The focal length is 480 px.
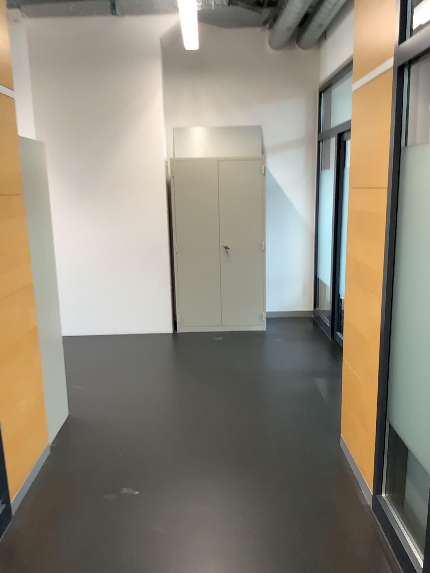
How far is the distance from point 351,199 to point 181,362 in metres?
2.42

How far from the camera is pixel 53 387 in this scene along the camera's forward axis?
308 centimetres

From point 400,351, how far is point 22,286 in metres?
1.89

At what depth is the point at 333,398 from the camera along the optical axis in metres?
3.57

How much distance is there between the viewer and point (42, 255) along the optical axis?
296 centimetres

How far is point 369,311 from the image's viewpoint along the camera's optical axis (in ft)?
7.95

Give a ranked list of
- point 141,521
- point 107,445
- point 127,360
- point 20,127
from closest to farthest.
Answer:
point 141,521 < point 20,127 < point 107,445 < point 127,360

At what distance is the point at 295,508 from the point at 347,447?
497 millimetres

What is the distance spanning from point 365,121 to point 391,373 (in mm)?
1227

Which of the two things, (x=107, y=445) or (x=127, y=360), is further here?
(x=127, y=360)

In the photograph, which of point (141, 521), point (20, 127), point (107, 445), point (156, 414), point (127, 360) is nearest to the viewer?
point (141, 521)

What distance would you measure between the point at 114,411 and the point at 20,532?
123cm

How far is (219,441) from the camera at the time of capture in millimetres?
3027

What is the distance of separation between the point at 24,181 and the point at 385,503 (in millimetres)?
2559

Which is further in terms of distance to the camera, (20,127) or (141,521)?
(20,127)

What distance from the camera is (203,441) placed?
3.03 m

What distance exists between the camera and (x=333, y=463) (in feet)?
9.00

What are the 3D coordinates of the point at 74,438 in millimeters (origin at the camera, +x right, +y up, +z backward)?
(-901, -1020, -3072)

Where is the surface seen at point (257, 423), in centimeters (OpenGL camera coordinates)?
(30, -97, -325)

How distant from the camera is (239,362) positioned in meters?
4.38

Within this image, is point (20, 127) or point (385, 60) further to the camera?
point (20, 127)

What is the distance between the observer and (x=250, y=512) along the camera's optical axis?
237cm

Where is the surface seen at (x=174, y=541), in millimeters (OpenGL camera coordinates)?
(-181, -1201, -2193)
